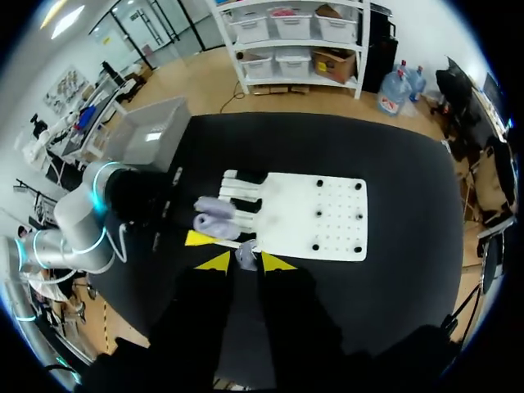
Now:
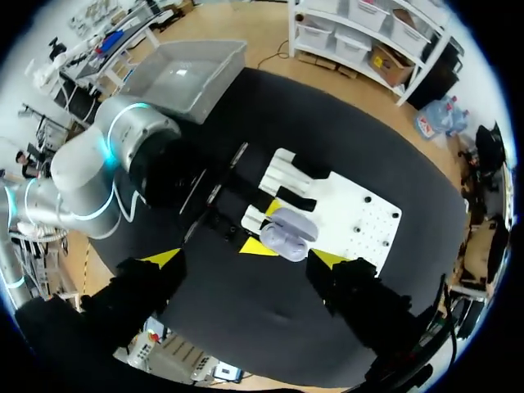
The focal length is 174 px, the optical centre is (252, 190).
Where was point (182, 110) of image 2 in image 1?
[147, 162]
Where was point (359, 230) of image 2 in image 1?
[320, 213]
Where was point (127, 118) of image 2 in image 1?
[105, 171]
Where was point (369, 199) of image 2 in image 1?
[321, 182]
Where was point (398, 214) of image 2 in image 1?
[361, 185]
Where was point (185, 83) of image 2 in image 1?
[149, 142]
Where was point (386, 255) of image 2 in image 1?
[366, 227]
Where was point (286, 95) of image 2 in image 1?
[227, 126]
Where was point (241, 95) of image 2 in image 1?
[192, 139]
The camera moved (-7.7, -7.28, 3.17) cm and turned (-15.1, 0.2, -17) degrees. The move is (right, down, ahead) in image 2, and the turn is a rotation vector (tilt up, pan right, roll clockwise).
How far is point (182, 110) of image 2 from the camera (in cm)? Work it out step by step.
Match in image 1: (147, 162)
Lens distortion: too large to triangulate
Depth ≈ 28.4 cm
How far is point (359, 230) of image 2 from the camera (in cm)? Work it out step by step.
Match in image 1: (320, 213)
Lens distortion: too large to triangulate
Depth ≈ 26.0 cm
